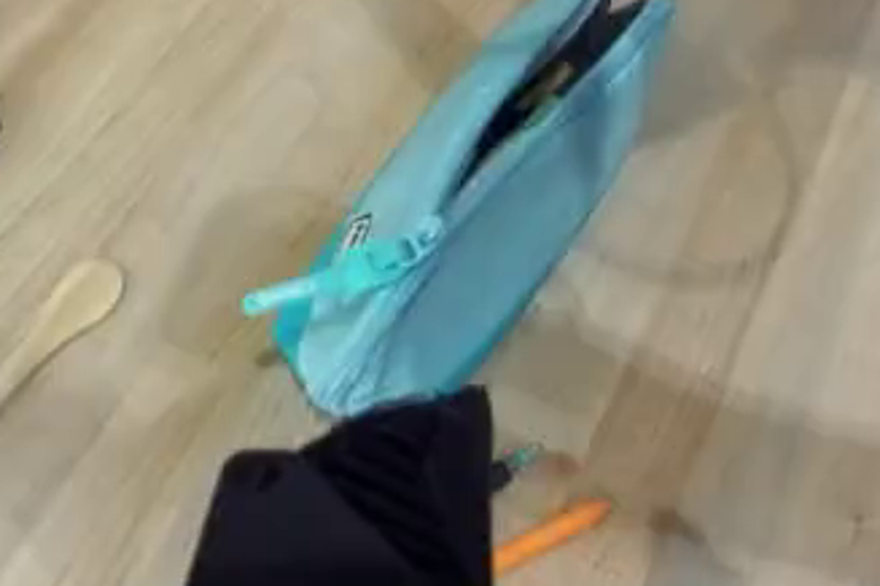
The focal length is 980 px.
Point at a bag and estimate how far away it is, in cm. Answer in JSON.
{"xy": [440, 254], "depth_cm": 34.7}
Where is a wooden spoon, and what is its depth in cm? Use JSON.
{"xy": [82, 302], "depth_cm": 41.3}
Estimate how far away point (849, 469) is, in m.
0.43
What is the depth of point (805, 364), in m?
0.45
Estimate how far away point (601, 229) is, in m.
0.46
